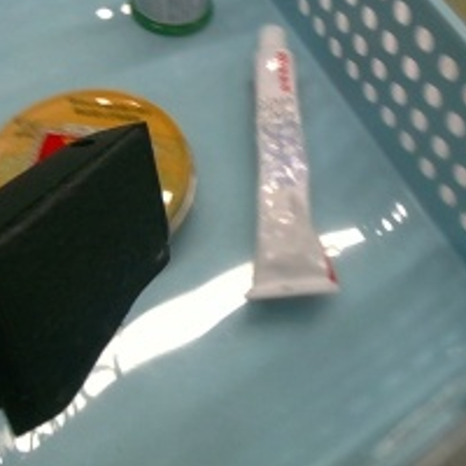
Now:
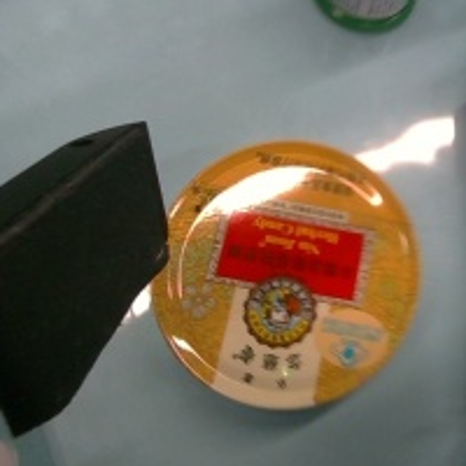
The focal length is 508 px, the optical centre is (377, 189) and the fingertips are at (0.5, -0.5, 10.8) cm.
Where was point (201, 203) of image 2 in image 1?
[23, 132]
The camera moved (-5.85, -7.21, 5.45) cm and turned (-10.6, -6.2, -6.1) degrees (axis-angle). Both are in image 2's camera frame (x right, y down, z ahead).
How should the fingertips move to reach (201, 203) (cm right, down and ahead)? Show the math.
In image 1: (23, 132)
Lens distortion: small
Corrected for the turn = (23, 132) rotated by (10.6, 6.2, 6.1) degrees = (99, 7)
Disparity in y = 7 - 203 = -196 px
Pixels from centre = 7 - 189 = -182 px
Depth = (focal length * move down - pixels from centre * move ahead) / disparity = (508 * (-7.21) - (-182) * 5.45) / (-196) = (-3662.68 - (-991.9)) / (-196) = -2670.78 / (-196) = 13.6 cm
Right of the camera = (x - centre x) * depth / focal length = (201 - 377) * 13.6 / 508 = -4.7 cm
Down from the camera = (y - centre y) * depth / focal length = (203 - 189) * 13.6 / 508 = 0.4 cm
Offset = (right, down, depth) - fingertips = (-4.7, 0.4, 13.6) - (0.5, -0.5, 10.8) = (-5.2, 0.9, 2.8) cm
Between the fingers? no
